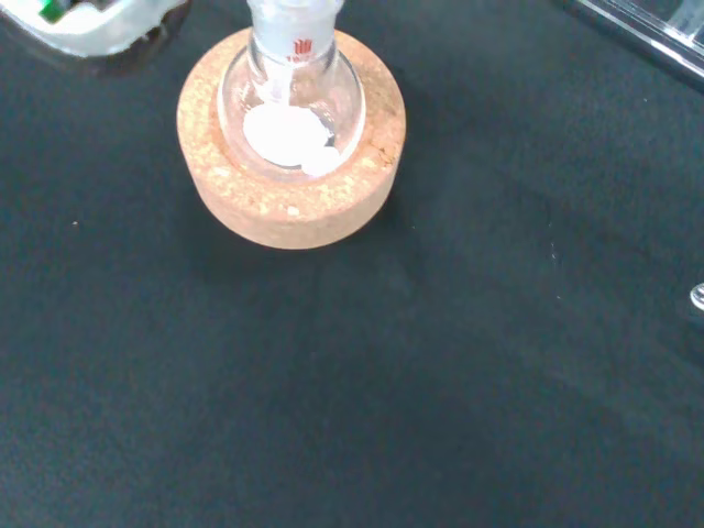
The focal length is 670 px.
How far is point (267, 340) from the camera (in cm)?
23.5
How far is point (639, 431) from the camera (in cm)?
23.5
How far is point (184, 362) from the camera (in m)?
0.23
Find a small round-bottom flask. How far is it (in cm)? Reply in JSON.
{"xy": [292, 110], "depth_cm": 21.4}
